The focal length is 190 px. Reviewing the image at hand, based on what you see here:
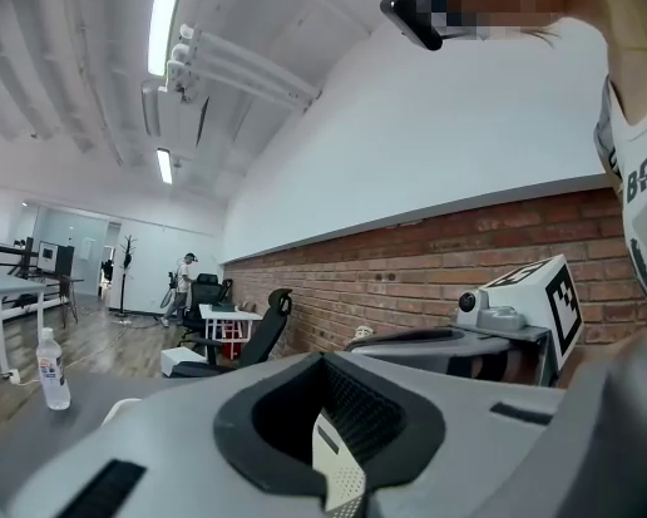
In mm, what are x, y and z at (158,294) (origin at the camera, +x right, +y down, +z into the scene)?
(-3742, 802, 3453)

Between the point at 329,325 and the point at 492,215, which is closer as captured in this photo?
the point at 492,215

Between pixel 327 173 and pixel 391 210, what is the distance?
1.877 feet

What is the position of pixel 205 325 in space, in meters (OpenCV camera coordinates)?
(-1.658, 0.937, 2.319)

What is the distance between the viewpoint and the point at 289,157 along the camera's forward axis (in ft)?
5.545

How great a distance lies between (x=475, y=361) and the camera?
3.50 inches

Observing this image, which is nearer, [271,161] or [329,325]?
[329,325]

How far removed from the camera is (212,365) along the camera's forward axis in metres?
1.180

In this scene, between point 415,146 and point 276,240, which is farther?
point 276,240

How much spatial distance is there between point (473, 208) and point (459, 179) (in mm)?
144

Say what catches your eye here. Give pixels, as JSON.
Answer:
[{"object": "bottle", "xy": [53, 369]}]

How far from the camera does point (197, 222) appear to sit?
4117 millimetres

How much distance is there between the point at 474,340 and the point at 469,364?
21 mm

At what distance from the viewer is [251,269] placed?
2458mm

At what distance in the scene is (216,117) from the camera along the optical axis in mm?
2043

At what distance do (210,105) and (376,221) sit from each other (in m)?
2.726

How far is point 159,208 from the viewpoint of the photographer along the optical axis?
357.3cm

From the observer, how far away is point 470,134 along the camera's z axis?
0.481m
